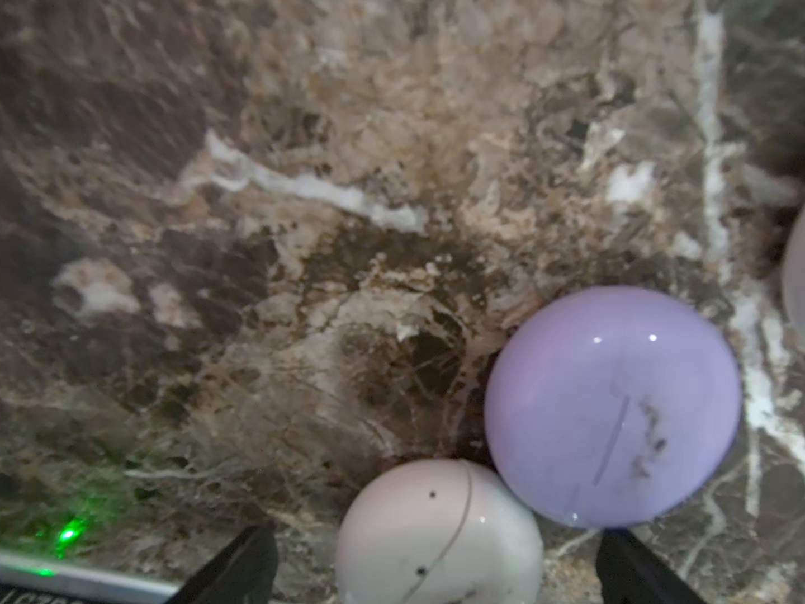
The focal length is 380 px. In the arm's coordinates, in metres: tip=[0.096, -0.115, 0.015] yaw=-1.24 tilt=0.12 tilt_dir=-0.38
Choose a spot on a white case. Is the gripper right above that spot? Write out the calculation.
White case: at (435, 558)
Going straight down, the gripper lands at: (436, 547)
Gap right in the image ≈ -0.001 m
Gap up in the image ≈ 0.012 m, ignoring height (the point only appears below the landing spot because of the viewpoint)
Image right, in the arm's axes = (cos(yaw), sin(yaw)) = (cos(-1.24), sin(-1.24)) = (0.325, -0.946)
Image up, in the arm's axes = (-sin(yaw), cos(yaw)) = (0.946, 0.325)
Move = gap right · image right + gap up · image up = -0.001 · (0.325, -0.946) + 0.012 · (0.946, 0.325) = (0.011, 0.005) m
Goal = tip + move = (0.096, -0.115) + (0.011, 0.005) = (0.107, -0.110) m
Distance to move = √(0.011² + 0.005²) = 0.012 m
Lined up (within 0.02 m)? 0.012 < 0.02, so yes
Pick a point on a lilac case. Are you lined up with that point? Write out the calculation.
Lilac case: at (611, 407)
Going straight down, the gripper lands at: (436, 547)
Gap right in the image ≈ 0.030 m
Gap up in the image ≈ 0.046 m
Image right, in the arm's axes = (cos(yaw), sin(yaw)) = (cos(-1.24), sin(-1.24)) = (0.325, -0.946)
Image up, in the arm's axes = (-sin(yaw), cos(yaw)) = (0.946, 0.325)
Move = gap right · image right + gap up · image up = 0.030 · (0.325, -0.946) + 0.046 · (0.946, 0.325) = (0.053, -0.013) m
Goal = tip + move = (0.096, -0.115) + (0.053, -0.013) = (0.149, -0.128) m
Distance to move = √(0.053² + (-0.013)²) = 0.055 m
Lined up (within 0.02 m)? 0.055 ≥ 0.02, so no
